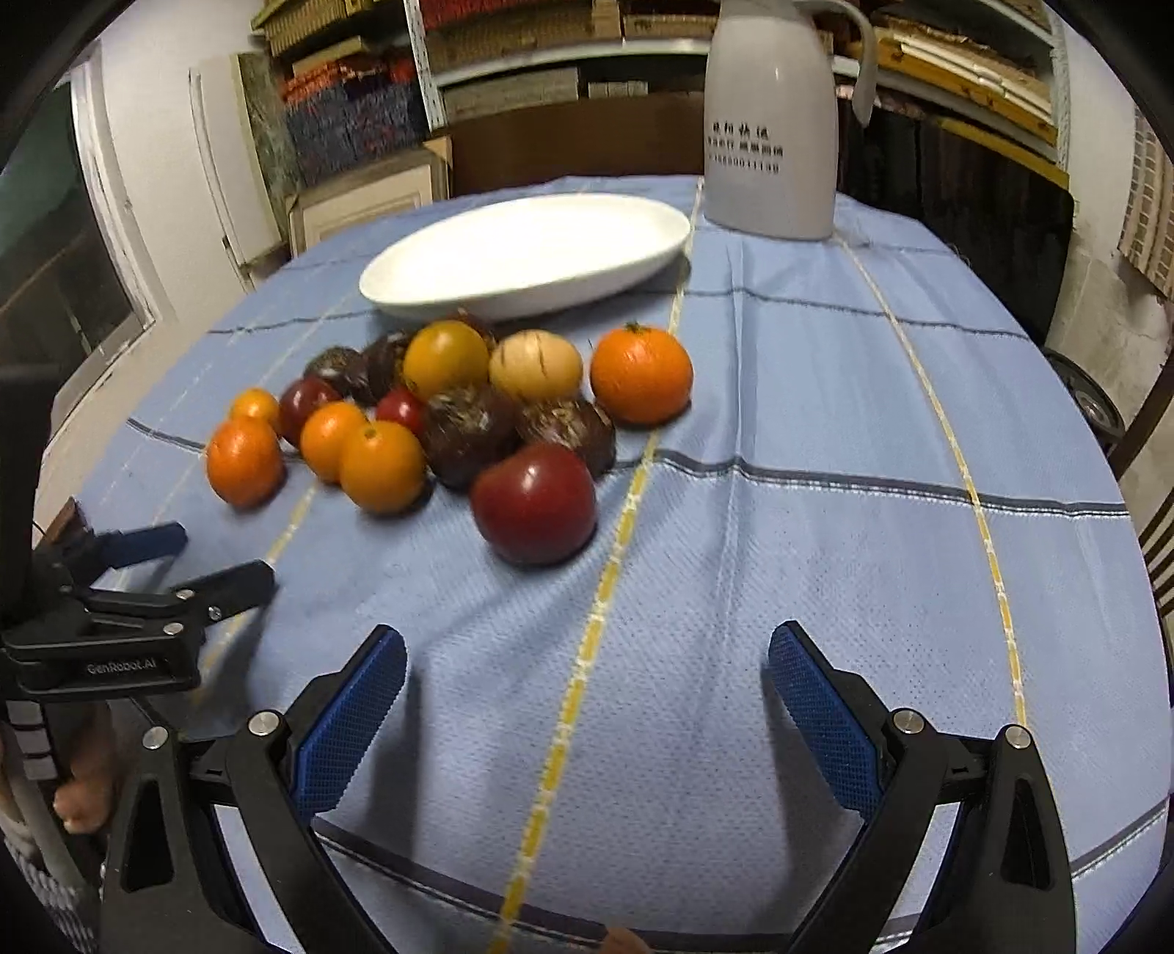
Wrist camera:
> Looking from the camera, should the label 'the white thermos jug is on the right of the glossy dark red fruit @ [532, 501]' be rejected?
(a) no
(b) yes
a
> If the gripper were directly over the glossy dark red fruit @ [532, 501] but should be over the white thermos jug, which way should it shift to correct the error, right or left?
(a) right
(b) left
a
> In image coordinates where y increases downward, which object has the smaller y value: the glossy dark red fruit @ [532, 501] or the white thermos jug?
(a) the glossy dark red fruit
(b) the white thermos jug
b
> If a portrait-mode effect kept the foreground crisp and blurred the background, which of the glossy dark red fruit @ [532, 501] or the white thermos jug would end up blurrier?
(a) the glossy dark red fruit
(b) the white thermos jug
b
